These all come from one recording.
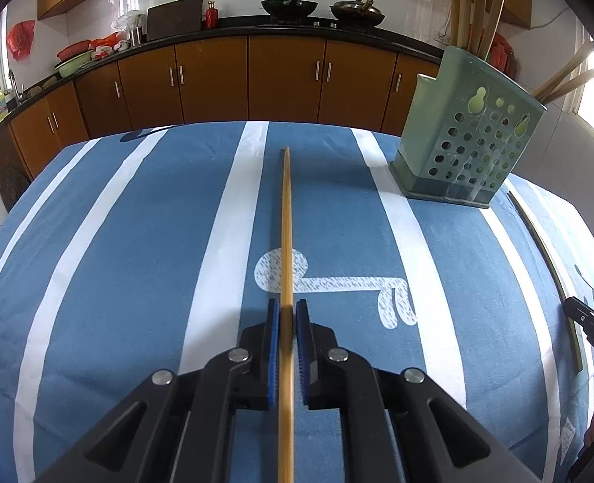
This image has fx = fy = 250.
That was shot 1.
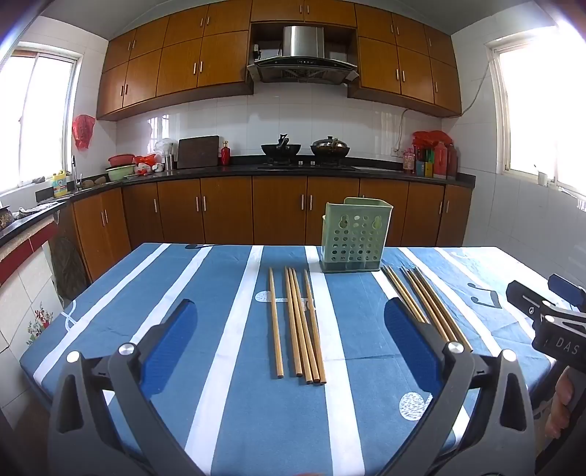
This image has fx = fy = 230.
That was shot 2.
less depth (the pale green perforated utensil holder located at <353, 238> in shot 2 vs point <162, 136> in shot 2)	The pale green perforated utensil holder located at <353, 238> in shot 2.
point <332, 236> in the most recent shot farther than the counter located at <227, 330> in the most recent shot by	14.1 cm.
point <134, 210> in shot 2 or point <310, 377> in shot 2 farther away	Point <134, 210> in shot 2.
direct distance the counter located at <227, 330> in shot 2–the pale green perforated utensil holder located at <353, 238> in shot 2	29.3 cm.
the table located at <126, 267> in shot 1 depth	14.1 cm.
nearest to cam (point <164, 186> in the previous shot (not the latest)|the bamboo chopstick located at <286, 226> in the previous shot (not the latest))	The bamboo chopstick located at <286, 226> in the previous shot (not the latest).
